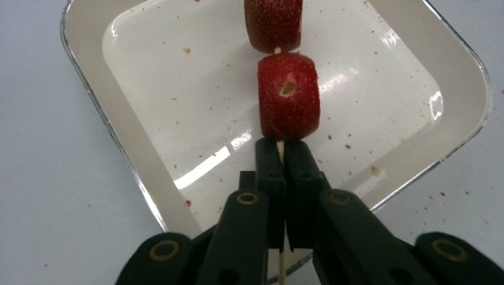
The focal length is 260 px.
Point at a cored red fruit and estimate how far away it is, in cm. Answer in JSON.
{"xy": [289, 100], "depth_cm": 8.0}
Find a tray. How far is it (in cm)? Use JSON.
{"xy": [165, 57], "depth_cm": 12.5}
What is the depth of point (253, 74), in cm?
12.4
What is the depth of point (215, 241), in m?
0.056
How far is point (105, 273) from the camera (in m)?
0.105
